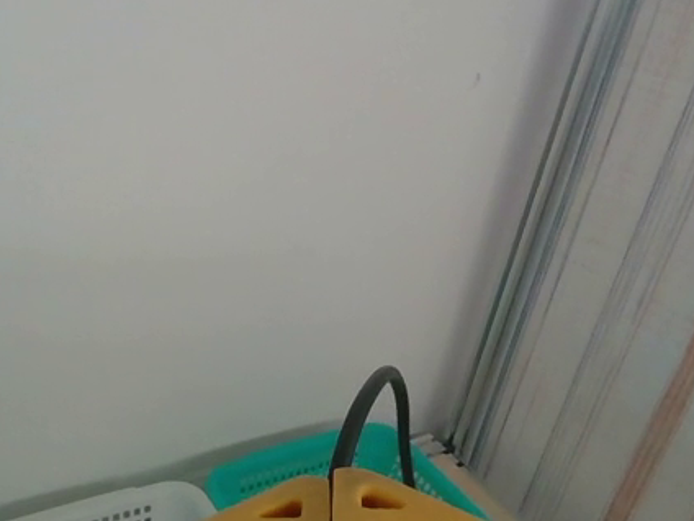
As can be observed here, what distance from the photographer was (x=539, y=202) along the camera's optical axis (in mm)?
858

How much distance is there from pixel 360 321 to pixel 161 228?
323mm

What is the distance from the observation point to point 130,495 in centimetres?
61.9

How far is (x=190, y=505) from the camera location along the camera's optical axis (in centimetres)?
63.7

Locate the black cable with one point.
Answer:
(378, 374)

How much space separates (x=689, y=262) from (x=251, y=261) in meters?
0.491

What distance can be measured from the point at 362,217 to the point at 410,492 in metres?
0.690

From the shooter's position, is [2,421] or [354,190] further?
[354,190]

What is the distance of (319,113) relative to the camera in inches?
26.59

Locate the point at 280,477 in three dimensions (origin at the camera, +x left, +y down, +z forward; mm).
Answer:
(77, 250, 729)

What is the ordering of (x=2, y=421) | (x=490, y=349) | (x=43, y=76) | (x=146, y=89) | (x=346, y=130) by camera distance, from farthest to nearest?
(x=490, y=349) > (x=346, y=130) > (x=2, y=421) > (x=146, y=89) > (x=43, y=76)

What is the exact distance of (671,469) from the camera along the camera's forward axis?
29.79 inches

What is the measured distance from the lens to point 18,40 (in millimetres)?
489

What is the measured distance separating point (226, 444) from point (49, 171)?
41.9 cm

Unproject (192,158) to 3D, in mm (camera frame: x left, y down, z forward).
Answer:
(149, -99, 612)

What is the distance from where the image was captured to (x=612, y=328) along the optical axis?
0.805 metres

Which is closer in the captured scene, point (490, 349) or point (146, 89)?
point (146, 89)

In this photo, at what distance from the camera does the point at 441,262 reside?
2.926 ft
